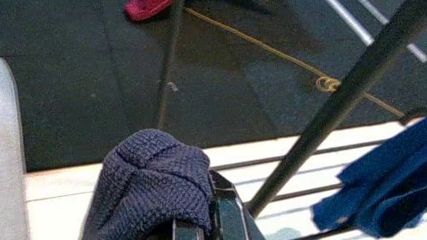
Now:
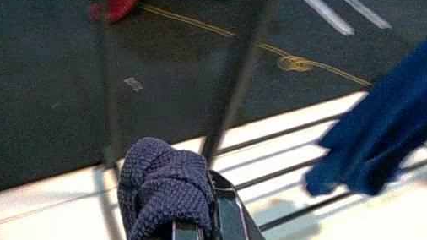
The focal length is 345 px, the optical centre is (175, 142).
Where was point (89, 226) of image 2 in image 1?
hidden
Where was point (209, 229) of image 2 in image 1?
on the gripper
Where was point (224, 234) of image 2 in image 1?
on the gripper
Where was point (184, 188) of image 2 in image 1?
on the gripper
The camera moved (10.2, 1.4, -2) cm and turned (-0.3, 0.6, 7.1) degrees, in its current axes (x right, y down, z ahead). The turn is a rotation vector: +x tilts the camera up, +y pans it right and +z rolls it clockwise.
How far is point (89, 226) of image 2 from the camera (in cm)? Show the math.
Match in image 1: hidden, so can't triangulate
Estimated depth ≈ 83.4 cm
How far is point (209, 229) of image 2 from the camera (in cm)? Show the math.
Match in image 1: it moves with the camera, so can't triangulate
Estimated depth ≈ 7.6 cm
